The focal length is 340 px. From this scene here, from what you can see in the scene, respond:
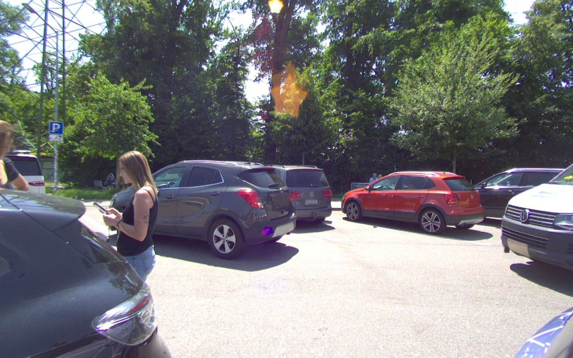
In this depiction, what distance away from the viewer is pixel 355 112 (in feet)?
90.5

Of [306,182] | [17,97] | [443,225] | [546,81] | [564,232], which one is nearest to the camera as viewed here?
[564,232]

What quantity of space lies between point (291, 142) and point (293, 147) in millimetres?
320

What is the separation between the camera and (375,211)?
32.6ft

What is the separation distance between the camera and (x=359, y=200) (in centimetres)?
1031

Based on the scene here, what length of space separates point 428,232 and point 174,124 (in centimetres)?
2147

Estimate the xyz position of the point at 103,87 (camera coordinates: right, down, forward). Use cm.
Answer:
(-953, -456, 1717)

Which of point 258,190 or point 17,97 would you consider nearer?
point 258,190

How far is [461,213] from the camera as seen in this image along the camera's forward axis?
8.17m

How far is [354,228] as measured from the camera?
8.99 m

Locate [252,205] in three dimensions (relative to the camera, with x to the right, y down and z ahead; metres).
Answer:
(-0.56, 0.42, 5.65)

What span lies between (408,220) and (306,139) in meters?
9.40

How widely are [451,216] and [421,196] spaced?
889 mm

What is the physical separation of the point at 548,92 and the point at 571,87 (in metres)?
2.45

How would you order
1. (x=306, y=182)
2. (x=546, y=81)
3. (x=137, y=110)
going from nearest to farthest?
(x=306, y=182), (x=137, y=110), (x=546, y=81)

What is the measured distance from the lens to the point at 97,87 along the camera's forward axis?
56.1ft

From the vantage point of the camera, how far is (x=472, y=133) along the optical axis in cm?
1663

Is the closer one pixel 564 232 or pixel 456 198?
pixel 564 232

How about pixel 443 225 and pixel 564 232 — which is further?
pixel 443 225

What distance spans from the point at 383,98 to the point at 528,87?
849 cm

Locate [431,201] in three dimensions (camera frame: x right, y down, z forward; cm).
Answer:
(346, 52, 851)

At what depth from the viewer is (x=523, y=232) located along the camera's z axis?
5508 millimetres

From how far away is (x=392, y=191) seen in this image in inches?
373
